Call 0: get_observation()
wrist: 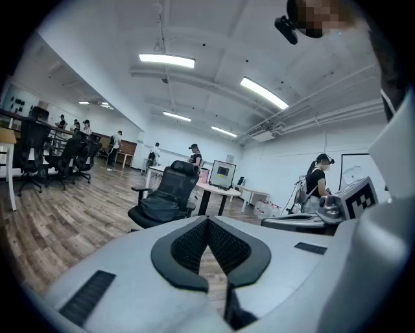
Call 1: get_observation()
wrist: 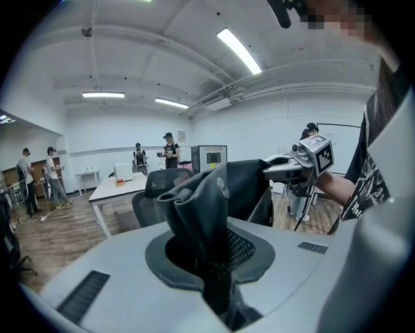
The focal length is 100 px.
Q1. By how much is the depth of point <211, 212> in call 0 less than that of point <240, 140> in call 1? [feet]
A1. 3.5 feet

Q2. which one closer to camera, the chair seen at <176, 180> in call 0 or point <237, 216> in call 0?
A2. the chair seen at <176, 180> in call 0

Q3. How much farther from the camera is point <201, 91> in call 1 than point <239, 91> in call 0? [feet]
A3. 2.0 feet

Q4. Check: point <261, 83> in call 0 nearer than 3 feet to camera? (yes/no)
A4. no

